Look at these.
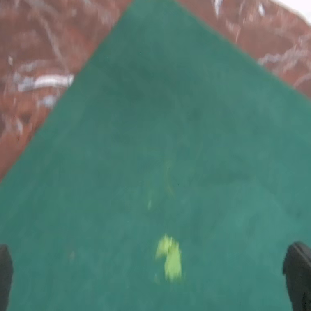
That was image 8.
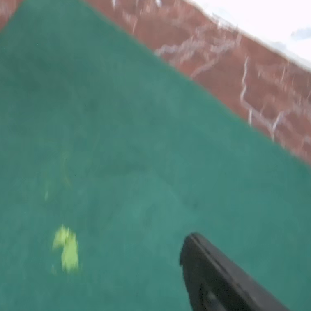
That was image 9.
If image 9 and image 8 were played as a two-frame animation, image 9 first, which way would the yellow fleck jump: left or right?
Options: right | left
right
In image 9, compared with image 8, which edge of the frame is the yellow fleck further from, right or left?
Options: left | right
right
